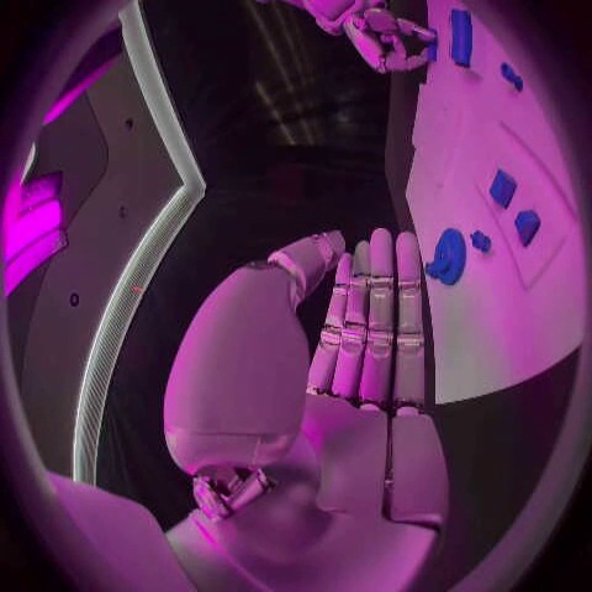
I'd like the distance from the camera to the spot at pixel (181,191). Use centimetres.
Looks like 120.2 cm.
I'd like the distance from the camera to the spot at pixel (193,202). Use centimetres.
About 127.0 cm.
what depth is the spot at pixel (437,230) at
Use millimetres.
Looks like 201 mm.
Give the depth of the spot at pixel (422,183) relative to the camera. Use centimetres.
The depth is 23.9 cm.
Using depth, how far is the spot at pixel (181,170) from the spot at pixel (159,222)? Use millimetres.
~477 mm
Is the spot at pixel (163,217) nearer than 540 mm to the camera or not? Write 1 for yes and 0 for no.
0
